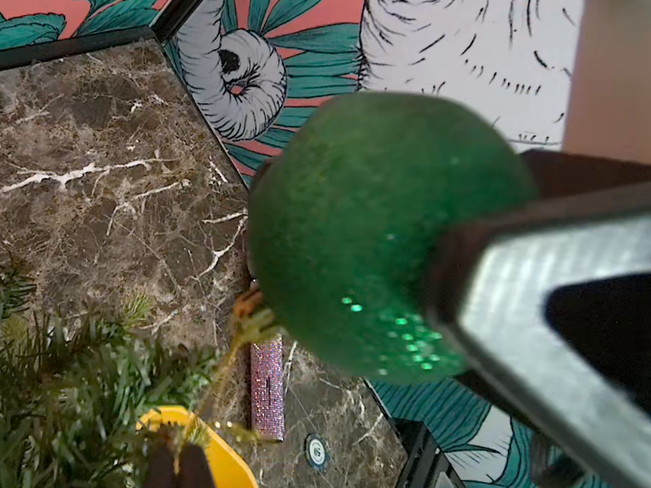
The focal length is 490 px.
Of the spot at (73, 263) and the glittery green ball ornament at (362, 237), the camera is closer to the glittery green ball ornament at (362, 237).
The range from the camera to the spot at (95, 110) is 57.9 cm.
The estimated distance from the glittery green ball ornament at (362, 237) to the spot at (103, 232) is 51.2 cm.
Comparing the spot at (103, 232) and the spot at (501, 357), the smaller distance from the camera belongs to the spot at (501, 357).
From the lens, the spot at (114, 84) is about 61.8 cm away.
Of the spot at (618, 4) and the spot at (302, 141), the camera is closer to the spot at (302, 141).
